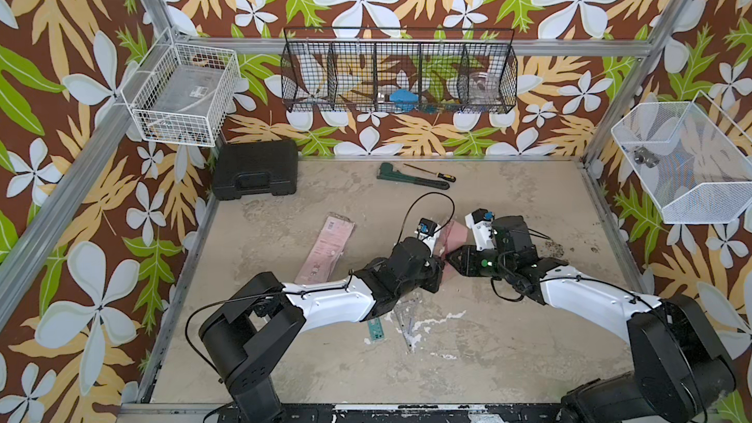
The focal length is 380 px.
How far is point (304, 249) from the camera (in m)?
1.020
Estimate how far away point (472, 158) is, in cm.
127.9
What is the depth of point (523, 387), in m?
0.812
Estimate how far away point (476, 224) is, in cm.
83.2
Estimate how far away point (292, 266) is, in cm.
98.9
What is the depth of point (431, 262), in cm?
78.4
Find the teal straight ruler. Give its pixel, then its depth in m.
(376, 327), 0.889 m
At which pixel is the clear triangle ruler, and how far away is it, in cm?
(406, 312), 91.0 cm
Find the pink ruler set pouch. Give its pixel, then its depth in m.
(322, 261), 0.985 m
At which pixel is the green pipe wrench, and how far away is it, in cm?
(387, 171), 117.9 cm
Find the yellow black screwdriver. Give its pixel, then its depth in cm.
(451, 179), 116.1 cm
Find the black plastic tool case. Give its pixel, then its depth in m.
(264, 167), 1.188 m
